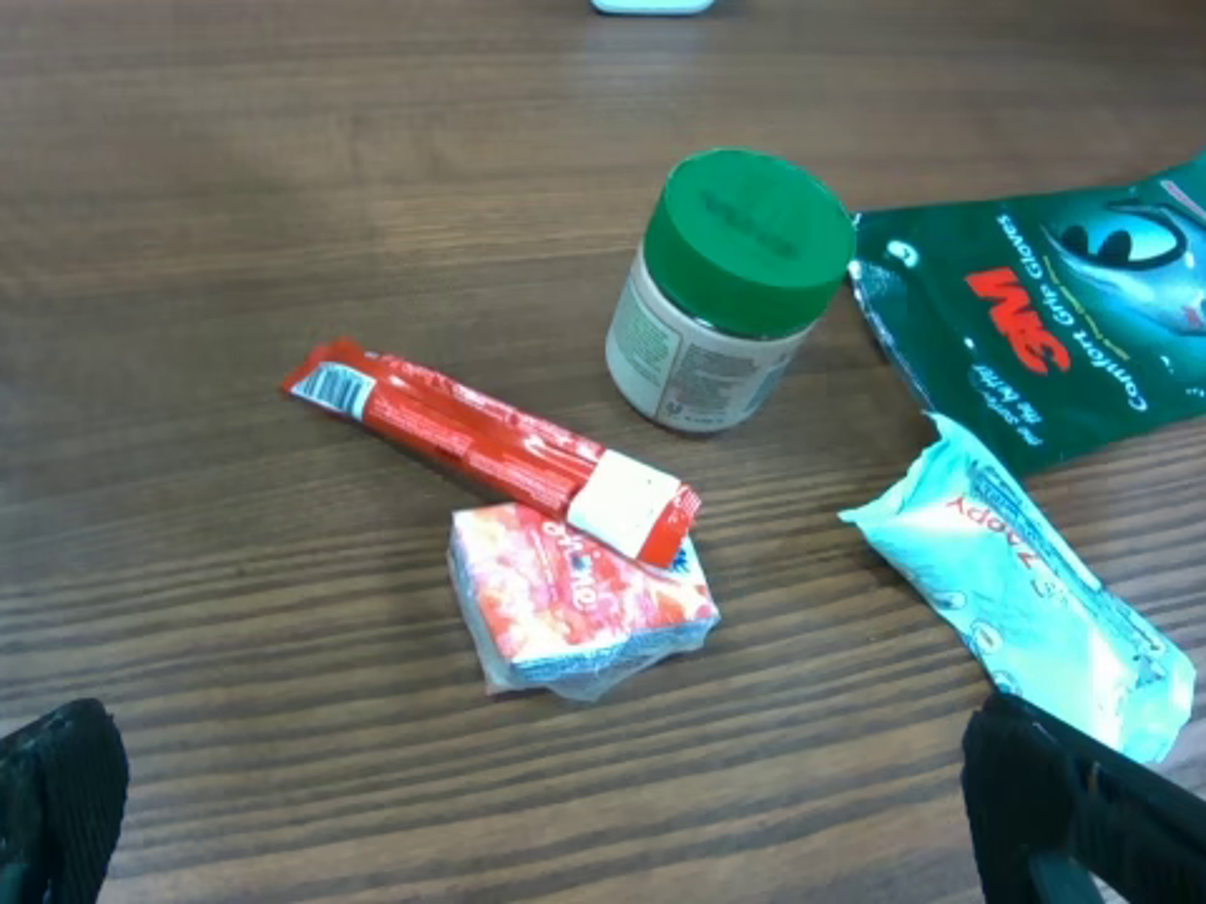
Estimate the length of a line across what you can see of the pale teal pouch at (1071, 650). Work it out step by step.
Physical size ≈ 12.5 cm
Opposite edges: (907, 478), (1167, 751)
Apparent size = √((1167 − 907)² + (751 − 478)²) = 377 px
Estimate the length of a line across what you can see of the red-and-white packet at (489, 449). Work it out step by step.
Physical size ≈ 2.5 cm
Opposite edges: (477, 475), (510, 407)
Apparent size = √((510 − 477)² + (475 − 407)²) = 76 px
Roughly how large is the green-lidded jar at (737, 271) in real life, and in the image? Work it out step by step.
Physical size ≈ 10.0 cm
Opposite edges: (676, 427), (783, 159)
Apparent size = √((783 − 676)² + (427 − 159)²) = 289 px
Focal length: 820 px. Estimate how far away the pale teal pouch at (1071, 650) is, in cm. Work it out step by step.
Distance = focal length × physical size ÷ apparent size = 820 × 12.5 ÷ 377 = 27.2 cm
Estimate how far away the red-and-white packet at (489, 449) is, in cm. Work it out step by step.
Distance = focal length × physical size ÷ apparent size = 820 × 2.5 ÷ 76 = 27.0 cm
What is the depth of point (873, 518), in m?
0.275
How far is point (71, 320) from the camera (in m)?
0.295
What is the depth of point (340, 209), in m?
0.349
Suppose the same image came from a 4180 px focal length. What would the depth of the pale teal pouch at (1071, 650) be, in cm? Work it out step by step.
Distance = focal length × physical size ÷ apparent size = 4180 × 12.5 ÷ 377 = 138.6 cm
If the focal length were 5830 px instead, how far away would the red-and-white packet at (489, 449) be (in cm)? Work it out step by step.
Distance = focal length × physical size ÷ apparent size = 5830 × 2.5 ÷ 76 = 191.8 cm
